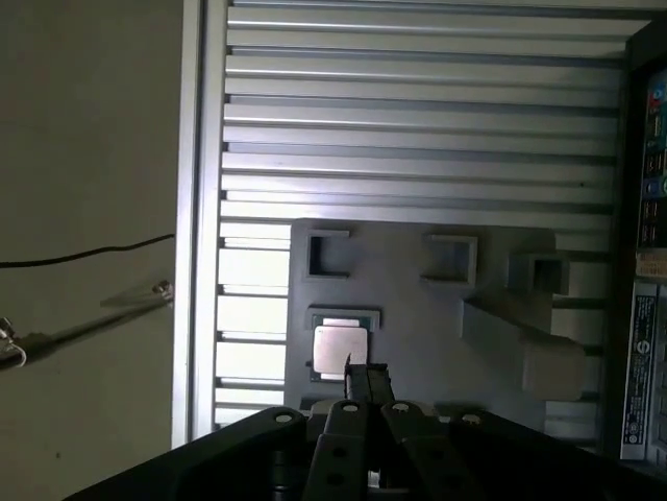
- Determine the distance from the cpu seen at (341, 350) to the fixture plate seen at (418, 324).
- about 67 mm
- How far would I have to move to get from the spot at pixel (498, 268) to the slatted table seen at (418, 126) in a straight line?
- about 134 mm
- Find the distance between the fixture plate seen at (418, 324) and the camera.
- about 338 mm
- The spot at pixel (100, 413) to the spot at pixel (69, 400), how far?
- about 102 mm
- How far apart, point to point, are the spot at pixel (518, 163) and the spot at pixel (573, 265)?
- about 97 mm
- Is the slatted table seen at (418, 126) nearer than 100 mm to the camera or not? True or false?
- false
